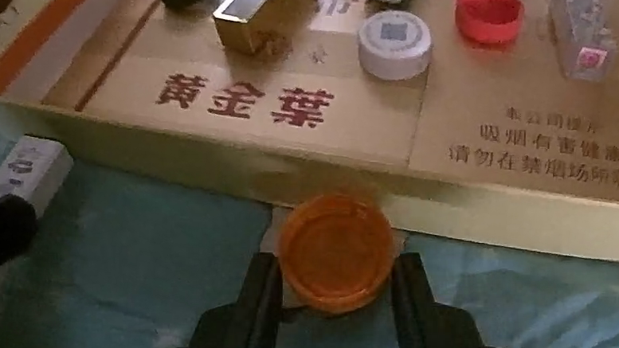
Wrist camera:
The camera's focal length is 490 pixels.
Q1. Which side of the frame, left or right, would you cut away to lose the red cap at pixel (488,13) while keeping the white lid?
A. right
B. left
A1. A

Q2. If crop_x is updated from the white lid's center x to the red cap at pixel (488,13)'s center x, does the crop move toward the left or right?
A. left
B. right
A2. B

